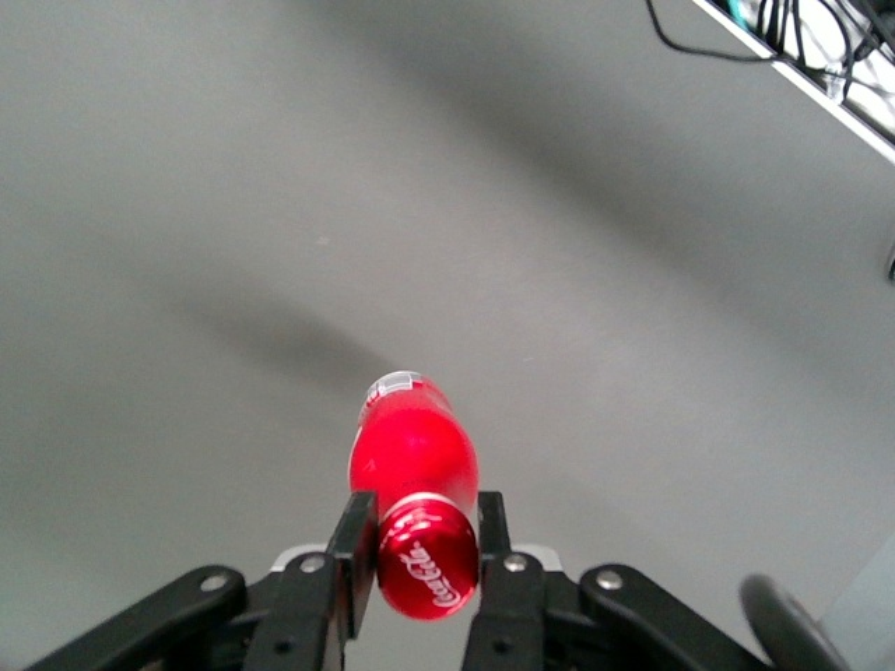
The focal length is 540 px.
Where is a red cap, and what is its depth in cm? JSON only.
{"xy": [427, 569], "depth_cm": 13.2}
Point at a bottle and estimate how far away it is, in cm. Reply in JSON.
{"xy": [414, 453], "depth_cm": 18.1}
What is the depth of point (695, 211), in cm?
48.9
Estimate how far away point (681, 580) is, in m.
0.546
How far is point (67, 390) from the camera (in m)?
0.503
